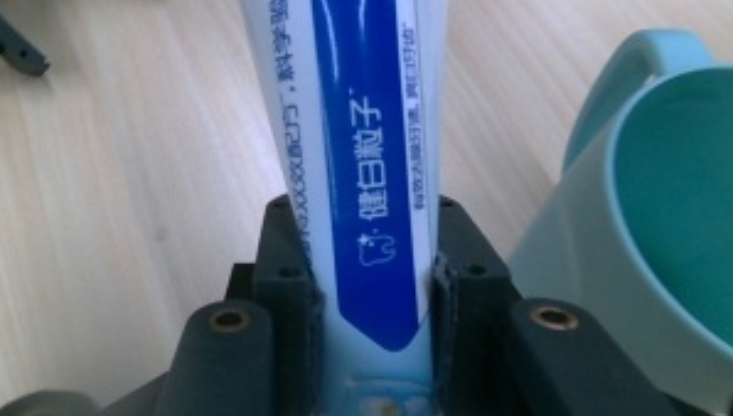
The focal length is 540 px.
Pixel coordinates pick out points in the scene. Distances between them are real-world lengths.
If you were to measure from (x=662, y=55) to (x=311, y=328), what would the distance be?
14.6 cm

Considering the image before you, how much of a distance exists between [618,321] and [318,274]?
0.080 m

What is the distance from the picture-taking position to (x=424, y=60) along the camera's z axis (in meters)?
0.077

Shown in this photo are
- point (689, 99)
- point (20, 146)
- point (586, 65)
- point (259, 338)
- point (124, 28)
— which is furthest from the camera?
point (586, 65)

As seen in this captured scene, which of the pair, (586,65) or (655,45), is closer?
(655,45)

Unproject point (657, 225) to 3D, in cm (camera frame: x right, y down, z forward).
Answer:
(10.5, 0.6, 20.5)

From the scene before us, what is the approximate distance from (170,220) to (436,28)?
175mm

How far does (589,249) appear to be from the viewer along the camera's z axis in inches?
5.69

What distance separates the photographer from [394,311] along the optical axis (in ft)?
0.270

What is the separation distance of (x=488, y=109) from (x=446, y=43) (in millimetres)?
45

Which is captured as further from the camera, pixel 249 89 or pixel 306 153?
pixel 249 89

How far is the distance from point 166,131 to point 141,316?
8.8 centimetres

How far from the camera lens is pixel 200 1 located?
0.281 metres

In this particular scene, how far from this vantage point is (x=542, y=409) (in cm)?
6.3

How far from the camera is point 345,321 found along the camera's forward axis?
82 millimetres

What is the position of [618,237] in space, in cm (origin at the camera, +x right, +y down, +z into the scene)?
(5.8, 0.7, 13.1)

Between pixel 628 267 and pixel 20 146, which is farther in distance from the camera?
pixel 20 146

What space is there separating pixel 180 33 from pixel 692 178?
23.4 centimetres

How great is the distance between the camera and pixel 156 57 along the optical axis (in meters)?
0.260

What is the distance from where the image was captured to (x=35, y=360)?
0.626ft

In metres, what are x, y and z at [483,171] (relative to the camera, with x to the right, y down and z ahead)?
(0.053, -0.017, 0.252)

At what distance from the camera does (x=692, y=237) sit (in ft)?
0.658

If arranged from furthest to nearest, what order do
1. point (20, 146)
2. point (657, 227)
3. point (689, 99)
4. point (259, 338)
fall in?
point (20, 146)
point (657, 227)
point (689, 99)
point (259, 338)
